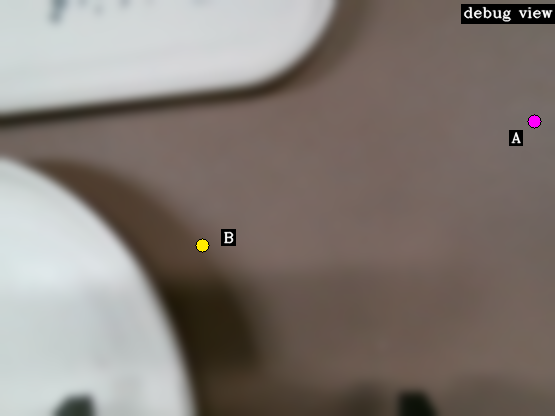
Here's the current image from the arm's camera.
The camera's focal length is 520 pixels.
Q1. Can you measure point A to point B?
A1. Roughly 11.6 centimetres.

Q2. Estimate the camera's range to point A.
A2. Roughly 15.8 centimetres.

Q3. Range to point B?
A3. Roughly 18.6 centimetres.

